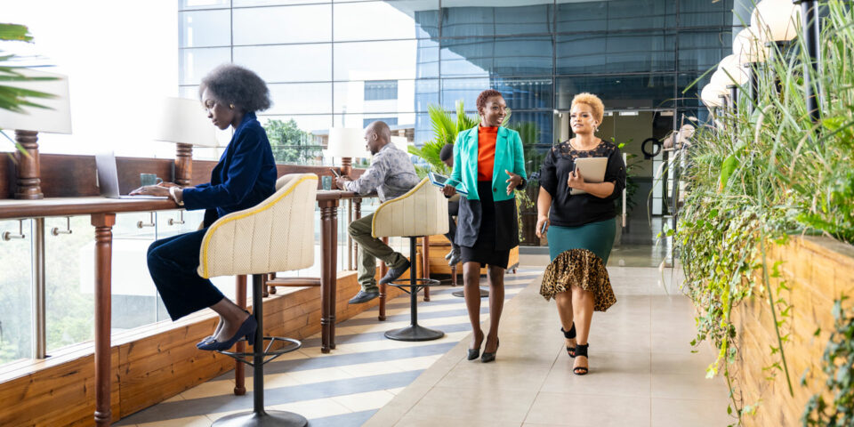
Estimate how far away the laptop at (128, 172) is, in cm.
313.3
